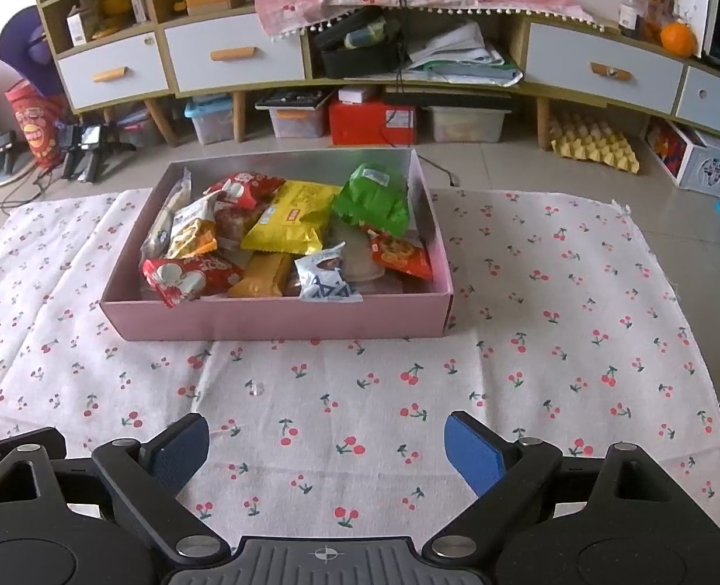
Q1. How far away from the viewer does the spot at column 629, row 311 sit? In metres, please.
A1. About 0.315 metres

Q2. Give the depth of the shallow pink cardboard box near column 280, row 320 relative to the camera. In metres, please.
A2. About 0.292 metres

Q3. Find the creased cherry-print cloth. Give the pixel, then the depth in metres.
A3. column 531, row 379, 0.284 metres

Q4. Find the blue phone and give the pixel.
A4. I don't see the blue phone anywhere in the frame.

